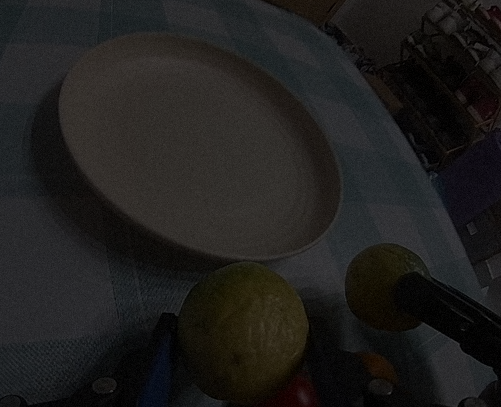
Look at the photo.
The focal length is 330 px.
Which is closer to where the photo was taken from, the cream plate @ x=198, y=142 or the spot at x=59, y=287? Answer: the spot at x=59, y=287
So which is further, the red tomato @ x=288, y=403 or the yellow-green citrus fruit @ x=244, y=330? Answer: the red tomato
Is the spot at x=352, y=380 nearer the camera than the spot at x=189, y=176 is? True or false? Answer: true
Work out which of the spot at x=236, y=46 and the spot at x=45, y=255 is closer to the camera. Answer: the spot at x=45, y=255
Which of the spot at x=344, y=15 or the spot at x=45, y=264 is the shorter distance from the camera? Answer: the spot at x=45, y=264
